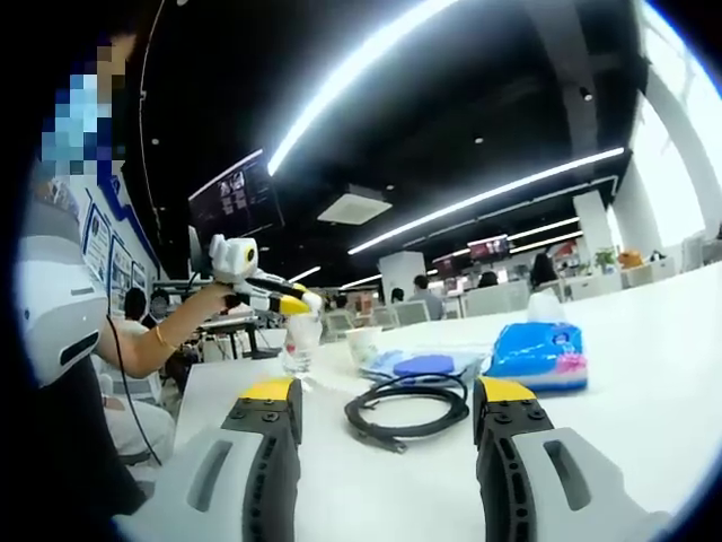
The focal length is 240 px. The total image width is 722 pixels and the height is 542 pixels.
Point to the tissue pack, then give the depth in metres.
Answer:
(542, 352), 0.204 metres

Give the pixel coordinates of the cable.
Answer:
[406,409]

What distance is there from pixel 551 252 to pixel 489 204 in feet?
6.44

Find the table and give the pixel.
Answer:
(666, 373)

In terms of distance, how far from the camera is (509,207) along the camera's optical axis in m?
4.63

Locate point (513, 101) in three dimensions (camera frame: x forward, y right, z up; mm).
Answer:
(2052, 1626, 2150)

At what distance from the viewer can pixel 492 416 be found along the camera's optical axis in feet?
0.22

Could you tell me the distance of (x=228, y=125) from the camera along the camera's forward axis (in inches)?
71.80

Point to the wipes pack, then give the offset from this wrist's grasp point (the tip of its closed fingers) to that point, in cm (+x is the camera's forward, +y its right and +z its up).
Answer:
[417, 364], offset (26.0, 4.9, -9.8)

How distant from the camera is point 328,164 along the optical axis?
310.5 centimetres

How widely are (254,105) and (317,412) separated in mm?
2674

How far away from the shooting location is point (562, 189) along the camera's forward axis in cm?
388.9

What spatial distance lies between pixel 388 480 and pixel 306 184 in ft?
12.63

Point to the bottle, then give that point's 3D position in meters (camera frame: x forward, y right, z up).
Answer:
(299, 342), at (0.384, -0.143, -0.117)

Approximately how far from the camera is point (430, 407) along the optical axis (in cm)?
23.9

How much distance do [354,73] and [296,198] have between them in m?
2.60

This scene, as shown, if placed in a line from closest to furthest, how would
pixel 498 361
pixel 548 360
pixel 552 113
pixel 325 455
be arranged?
pixel 325 455
pixel 548 360
pixel 498 361
pixel 552 113

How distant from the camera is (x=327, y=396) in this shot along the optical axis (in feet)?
1.05

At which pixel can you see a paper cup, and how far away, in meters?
[363,344], 0.437 meters

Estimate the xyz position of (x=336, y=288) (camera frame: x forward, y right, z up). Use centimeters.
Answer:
(584.2, -113.0, -34.6)

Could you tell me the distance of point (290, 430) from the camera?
71 millimetres

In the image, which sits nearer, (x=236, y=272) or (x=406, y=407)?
(x=406, y=407)

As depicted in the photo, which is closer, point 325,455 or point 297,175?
point 325,455
